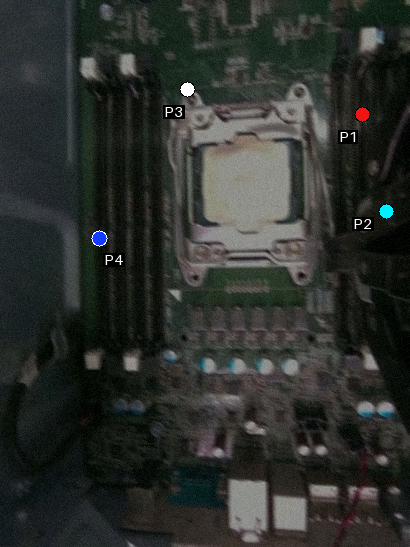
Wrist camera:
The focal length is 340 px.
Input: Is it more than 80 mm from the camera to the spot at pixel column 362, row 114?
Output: Yes
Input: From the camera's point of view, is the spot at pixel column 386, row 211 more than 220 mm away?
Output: No
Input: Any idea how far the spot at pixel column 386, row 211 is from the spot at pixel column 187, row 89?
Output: The actual distance between the spot at pixel column 386, row 211 and the spot at pixel column 187, row 89 is close to 132 mm.
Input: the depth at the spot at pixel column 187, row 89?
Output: The estimated depth of the spot at pixel column 187, row 89 from the camera is 180 mm.
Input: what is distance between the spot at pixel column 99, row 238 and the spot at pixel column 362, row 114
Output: The distance from the spot at pixel column 99, row 238 to the spot at pixel column 362, row 114 is 149 mm.
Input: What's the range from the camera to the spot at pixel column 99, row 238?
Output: The spot at pixel column 99, row 238 sits 183 mm from the camera.
